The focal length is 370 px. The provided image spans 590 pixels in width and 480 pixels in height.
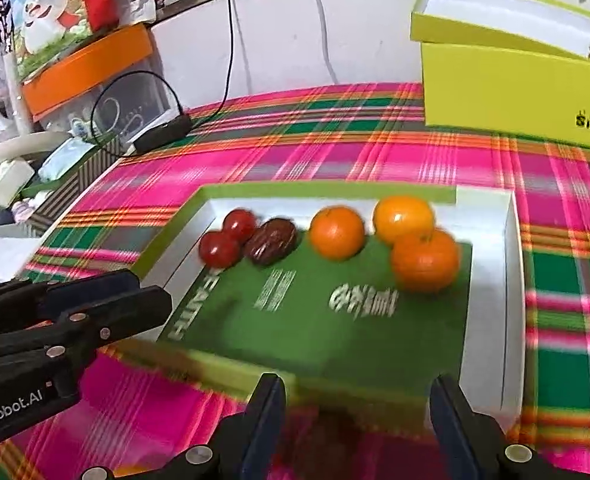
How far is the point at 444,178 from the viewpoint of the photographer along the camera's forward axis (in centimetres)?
29.1

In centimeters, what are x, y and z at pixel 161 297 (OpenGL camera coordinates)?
(-6.2, -2.4, -16.1)

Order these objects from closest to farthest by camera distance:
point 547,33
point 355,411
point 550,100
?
point 355,411 → point 550,100 → point 547,33

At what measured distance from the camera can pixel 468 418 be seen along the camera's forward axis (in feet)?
0.27

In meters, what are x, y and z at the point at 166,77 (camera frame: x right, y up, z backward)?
(-0.289, 0.357, -0.717)

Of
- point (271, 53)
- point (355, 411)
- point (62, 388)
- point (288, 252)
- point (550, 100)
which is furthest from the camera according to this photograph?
point (271, 53)

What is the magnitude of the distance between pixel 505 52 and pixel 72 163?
61.7 cm

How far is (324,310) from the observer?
0.707 feet

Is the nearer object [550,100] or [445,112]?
[550,100]

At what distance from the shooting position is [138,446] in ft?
0.58

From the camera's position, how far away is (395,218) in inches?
8.76

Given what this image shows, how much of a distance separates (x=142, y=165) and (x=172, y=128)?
0.08 m

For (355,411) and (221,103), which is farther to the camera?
(221,103)

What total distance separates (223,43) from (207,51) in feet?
0.13

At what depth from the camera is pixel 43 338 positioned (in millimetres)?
107

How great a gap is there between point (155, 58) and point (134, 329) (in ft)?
2.38

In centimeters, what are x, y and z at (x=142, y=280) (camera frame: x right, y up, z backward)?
(-11.3, -2.6, -25.3)

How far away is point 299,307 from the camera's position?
22.2 cm

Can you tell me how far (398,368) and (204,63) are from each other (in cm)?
69.1

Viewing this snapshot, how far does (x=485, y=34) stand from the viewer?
0.27 metres

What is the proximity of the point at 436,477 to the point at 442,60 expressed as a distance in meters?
0.35

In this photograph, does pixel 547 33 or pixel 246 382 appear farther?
pixel 547 33

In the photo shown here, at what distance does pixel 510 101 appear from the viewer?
0.31m
